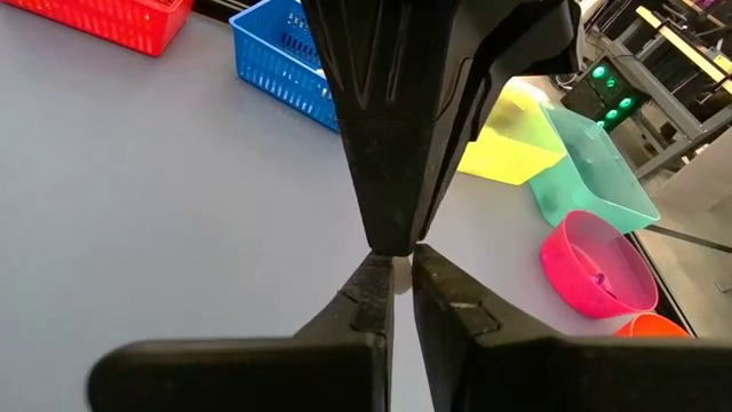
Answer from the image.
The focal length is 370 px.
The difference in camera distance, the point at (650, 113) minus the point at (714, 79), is 51.6 cm.
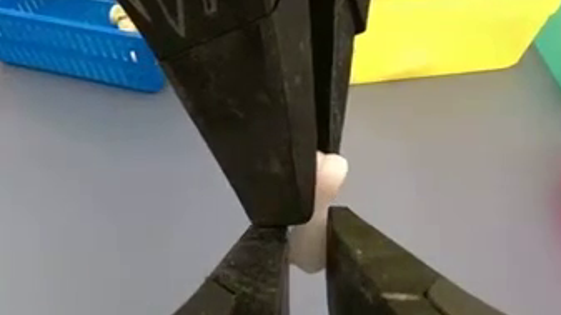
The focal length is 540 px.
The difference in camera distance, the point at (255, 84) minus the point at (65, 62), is -25.4 cm.
